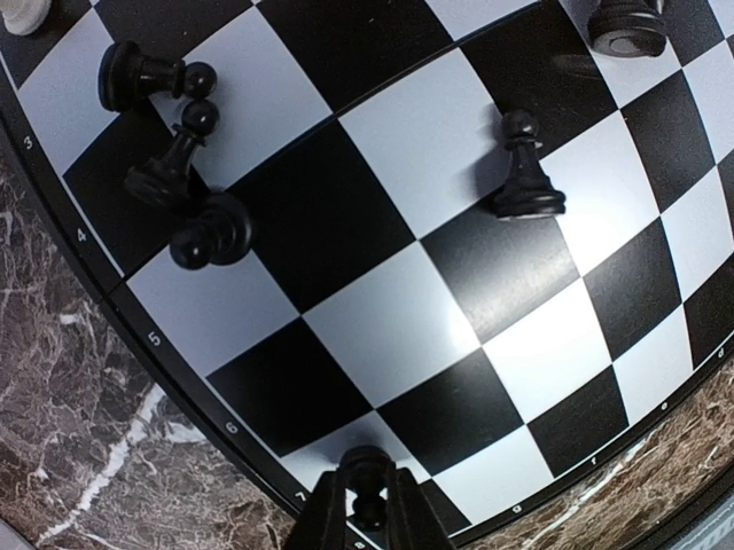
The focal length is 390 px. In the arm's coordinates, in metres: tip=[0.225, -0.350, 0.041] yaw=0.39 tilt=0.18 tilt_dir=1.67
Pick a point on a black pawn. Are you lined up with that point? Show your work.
Black pawn: at (368, 461)
Going straight down, the gripper lands at: (364, 461)
Offset right in the image ~ 0.001 m
Offset up in the image ~ 0.005 m
Image right, in the arm's axes = (cos(yaw), sin(yaw)) = (cos(0.39), sin(0.39)) = (0.925, 0.380)
Image up, in the arm's axes = (-sin(yaw), cos(yaw)) = (-0.380, 0.925)
Move = offset right * image right + offset up * image up = 0.001 * (0.925, 0.380) + 0.005 * (-0.380, 0.925) = (-0.001, 0.005) m
Goal = tip + move = (0.225, -0.350) + (-0.001, 0.005) = (0.224, -0.345) m
Distance to move = sqrt((-0.001)**2 + 0.005**2) = 0.005 m
Lined up (within 0.02 m)? 0.005 < 0.02, so yes
